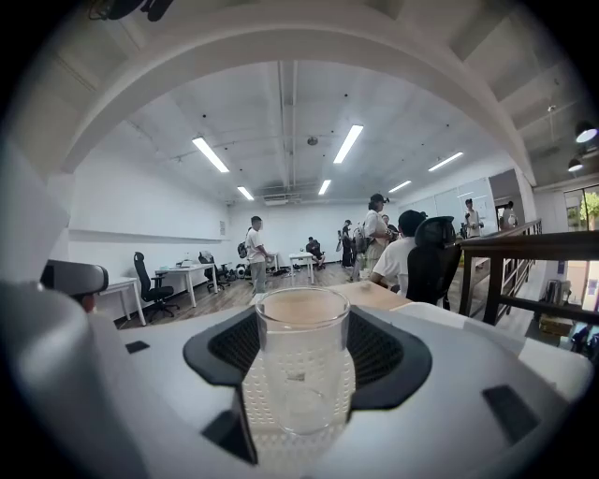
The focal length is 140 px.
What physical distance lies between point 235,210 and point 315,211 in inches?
140.89

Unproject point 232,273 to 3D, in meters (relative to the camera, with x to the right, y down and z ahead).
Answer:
(-2.394, 1.240, 4.421)

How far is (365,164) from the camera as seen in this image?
170.41 inches

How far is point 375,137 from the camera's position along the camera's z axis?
306.0 cm

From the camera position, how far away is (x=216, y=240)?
4.83 meters

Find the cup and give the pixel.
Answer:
[302, 360]

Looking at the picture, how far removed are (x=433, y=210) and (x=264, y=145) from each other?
19.311 feet

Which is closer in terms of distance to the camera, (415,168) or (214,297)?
(214,297)

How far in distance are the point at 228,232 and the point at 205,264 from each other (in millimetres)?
2753

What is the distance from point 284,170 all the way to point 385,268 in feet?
13.81

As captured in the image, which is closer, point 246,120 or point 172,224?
point 246,120

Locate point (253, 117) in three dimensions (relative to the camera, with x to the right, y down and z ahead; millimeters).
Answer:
(-927, -2218, 2077)

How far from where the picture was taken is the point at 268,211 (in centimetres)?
599.2

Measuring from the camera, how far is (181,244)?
9.878 feet

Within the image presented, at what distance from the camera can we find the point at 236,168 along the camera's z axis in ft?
11.95

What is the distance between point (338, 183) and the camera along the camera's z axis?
5.72 metres

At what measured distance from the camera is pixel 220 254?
500.5 centimetres

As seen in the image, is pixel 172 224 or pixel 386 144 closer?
pixel 172 224
